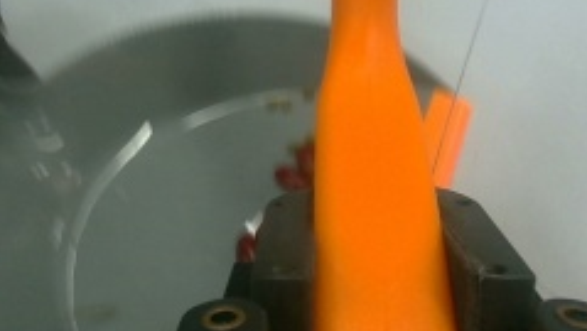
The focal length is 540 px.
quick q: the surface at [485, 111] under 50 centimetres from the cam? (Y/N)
Y.
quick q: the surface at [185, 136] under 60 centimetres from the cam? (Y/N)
Y.
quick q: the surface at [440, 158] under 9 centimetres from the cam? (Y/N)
N.
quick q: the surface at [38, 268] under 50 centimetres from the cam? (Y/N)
Y.
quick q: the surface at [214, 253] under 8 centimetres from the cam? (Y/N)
N.
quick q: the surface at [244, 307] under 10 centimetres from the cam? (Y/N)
Y.
